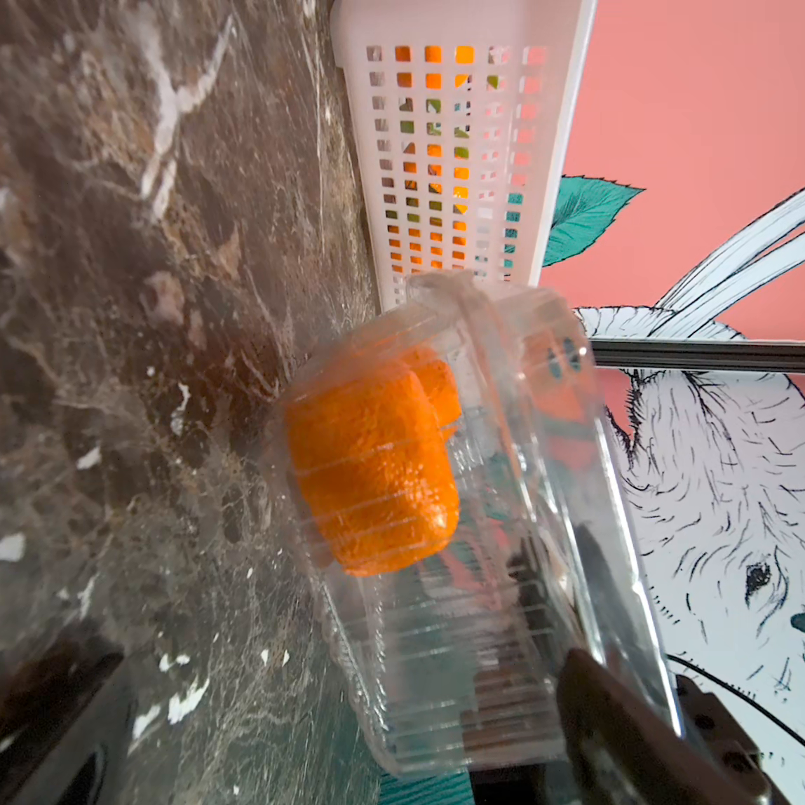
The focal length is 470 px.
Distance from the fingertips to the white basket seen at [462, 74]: 0.225 metres.
